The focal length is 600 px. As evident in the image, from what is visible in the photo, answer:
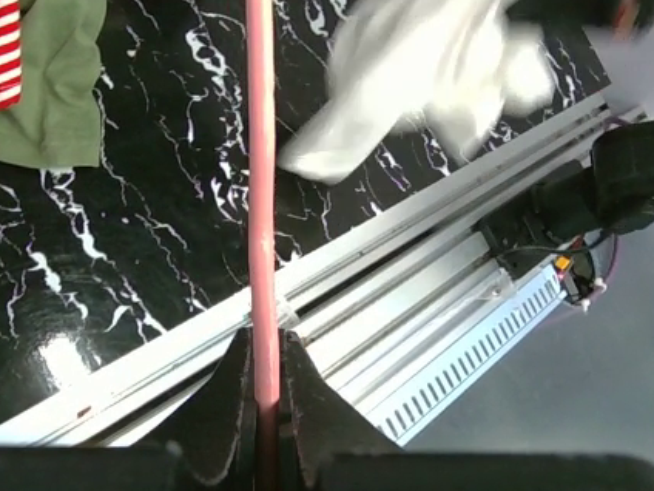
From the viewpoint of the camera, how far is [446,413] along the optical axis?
515mm

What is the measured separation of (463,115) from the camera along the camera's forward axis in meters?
0.41

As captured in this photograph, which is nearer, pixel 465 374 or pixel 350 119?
pixel 350 119

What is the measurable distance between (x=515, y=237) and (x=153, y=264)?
0.38 m

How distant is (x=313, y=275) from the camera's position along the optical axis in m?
0.48

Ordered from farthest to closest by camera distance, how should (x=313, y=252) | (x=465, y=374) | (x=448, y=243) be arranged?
1. (x=448, y=243)
2. (x=465, y=374)
3. (x=313, y=252)

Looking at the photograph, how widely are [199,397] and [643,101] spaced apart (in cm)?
90.3

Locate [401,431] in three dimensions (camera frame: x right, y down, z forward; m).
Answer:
(0.060, 0.150, 0.485)

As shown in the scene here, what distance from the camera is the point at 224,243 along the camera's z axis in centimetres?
44.5

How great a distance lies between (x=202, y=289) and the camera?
1.395ft

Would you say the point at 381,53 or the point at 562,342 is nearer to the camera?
the point at 381,53

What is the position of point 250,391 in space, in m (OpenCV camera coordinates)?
(-0.013, 0.025, 0.100)

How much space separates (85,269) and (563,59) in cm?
65.6

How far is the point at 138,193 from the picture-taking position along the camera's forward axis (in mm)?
418

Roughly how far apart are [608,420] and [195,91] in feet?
1.71

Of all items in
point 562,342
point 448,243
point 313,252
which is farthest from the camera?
point 562,342

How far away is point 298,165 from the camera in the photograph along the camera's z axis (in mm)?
466

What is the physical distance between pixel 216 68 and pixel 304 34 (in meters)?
0.10

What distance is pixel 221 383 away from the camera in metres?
0.10

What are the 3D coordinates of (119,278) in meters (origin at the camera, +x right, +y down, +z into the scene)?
(-0.139, 0.022, 0.394)

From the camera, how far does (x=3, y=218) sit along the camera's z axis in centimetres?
36.3

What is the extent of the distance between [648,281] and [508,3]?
483 mm

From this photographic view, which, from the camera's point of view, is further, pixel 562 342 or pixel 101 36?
pixel 562 342
